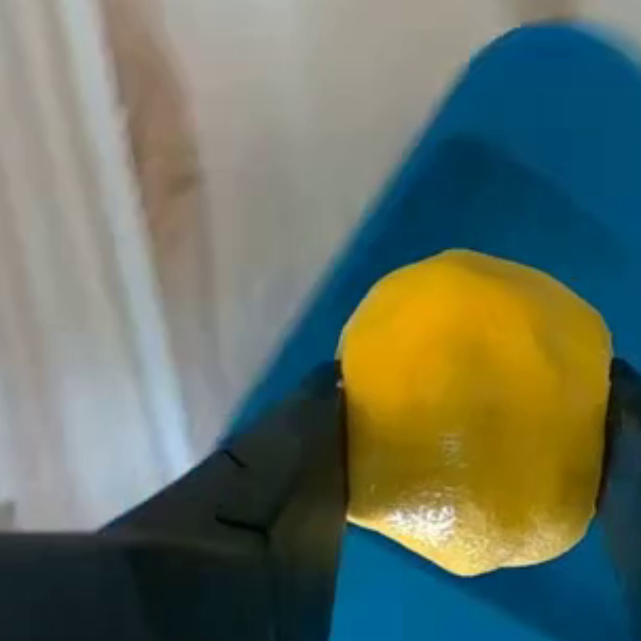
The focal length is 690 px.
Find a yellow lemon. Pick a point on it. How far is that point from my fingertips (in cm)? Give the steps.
Where the fingertips would meet: at (469, 398), depth ≈ 11.0 cm
Yellow lemon: at (474, 354), depth ≈ 9.2 cm
Ahead = object depth − fingertip depth = 9.2 − 11.0 = -1.8 cm
Right of the fingertips ≈ -0.1 cm
Down from the fingertips ≈ -0.9 cm
Total distance = √(ahead² + right² + down²) = √((-1.8)² + (-0.1)² + (-0.9)²) = 2.0 cm
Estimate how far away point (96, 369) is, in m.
0.169
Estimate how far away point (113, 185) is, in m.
0.164
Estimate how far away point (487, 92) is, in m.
0.178
